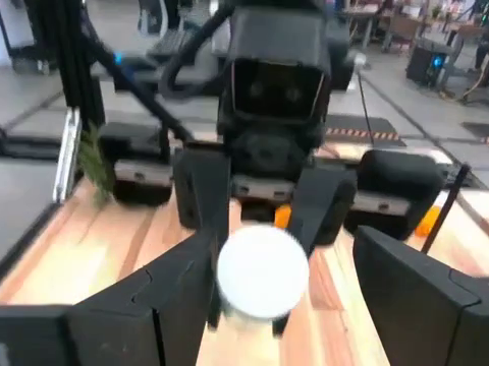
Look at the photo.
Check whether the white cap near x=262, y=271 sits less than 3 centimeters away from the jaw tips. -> yes
